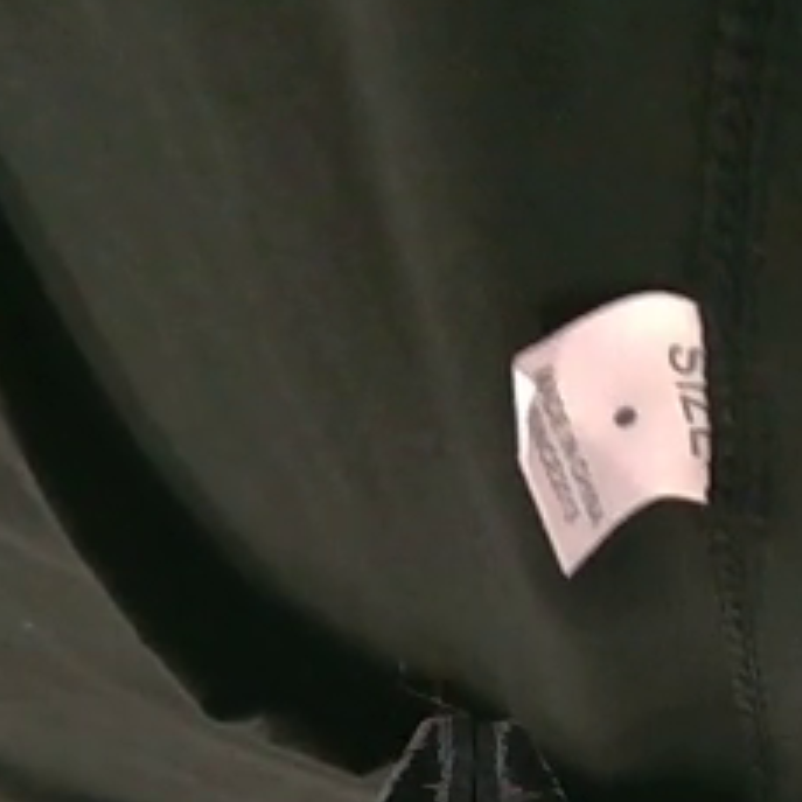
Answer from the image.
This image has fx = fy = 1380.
the white size tag est. width: 2 centimeters
range the white size tag near [607, 393] to the black cloth near [71, 148]: 6 centimeters
